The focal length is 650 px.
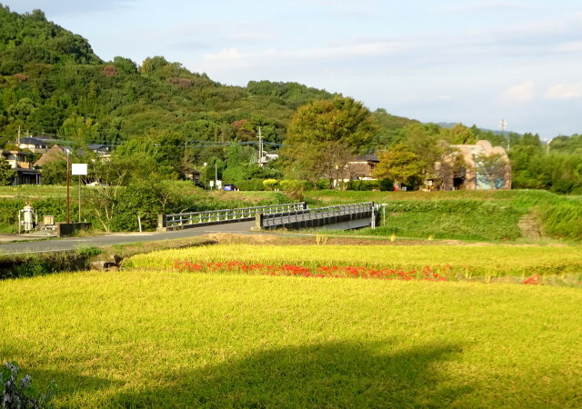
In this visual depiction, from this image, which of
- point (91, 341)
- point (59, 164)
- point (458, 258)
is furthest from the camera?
point (59, 164)

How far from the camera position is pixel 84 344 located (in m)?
10.5

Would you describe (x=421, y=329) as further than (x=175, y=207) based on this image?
No

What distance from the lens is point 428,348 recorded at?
10555 mm

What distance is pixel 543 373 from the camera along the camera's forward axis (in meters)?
9.44

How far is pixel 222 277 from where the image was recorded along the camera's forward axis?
738 inches

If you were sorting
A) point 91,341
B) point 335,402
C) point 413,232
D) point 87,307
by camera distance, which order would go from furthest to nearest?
point 413,232, point 87,307, point 91,341, point 335,402

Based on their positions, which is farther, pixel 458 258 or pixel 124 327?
pixel 458 258

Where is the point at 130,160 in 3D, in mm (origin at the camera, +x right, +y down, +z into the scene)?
(-11771, -3234, 47531)

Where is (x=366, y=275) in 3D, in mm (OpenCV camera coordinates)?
(2340, 2227, 20219)

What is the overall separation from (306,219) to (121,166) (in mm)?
13943

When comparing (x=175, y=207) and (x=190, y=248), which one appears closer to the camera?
(x=190, y=248)

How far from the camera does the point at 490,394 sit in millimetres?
8445

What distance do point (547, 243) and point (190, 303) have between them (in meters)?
22.5

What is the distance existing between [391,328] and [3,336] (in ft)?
22.3

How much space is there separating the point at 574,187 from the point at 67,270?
228ft

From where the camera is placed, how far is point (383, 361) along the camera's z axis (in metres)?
9.72

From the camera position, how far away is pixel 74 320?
12352 millimetres

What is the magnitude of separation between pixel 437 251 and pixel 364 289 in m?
9.33

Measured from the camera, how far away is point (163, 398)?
26.3 ft

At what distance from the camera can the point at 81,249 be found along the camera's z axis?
21547mm

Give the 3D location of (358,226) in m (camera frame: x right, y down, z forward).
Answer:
(5.78, 1.90, 55.25)

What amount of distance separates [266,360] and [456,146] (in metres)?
73.3
